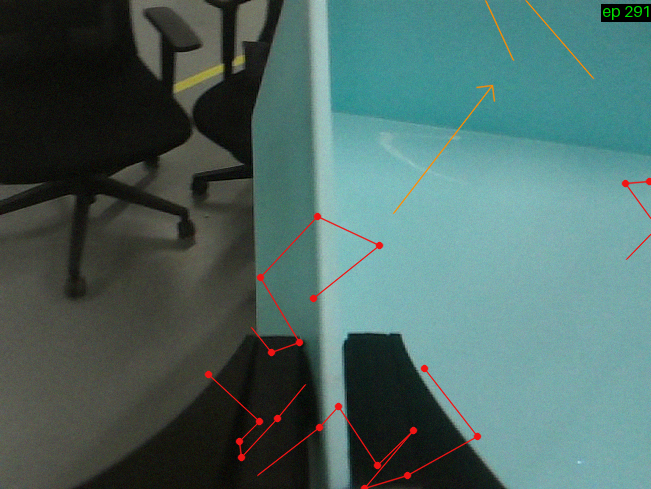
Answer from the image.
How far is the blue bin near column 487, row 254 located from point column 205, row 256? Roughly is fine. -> ~141 cm.
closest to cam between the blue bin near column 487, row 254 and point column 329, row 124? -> Point column 329, row 124.
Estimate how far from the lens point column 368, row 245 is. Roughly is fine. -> ~23 cm.
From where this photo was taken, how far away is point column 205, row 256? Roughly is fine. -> ~158 cm.
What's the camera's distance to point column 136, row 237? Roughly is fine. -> ~160 cm.
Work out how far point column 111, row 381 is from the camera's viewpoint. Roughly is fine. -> ~124 cm.
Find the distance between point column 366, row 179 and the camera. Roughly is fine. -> ~24 cm.
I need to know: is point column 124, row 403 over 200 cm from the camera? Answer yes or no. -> No.
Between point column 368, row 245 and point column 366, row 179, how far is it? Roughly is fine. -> ~3 cm.
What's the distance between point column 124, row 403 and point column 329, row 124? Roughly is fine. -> ~126 cm.
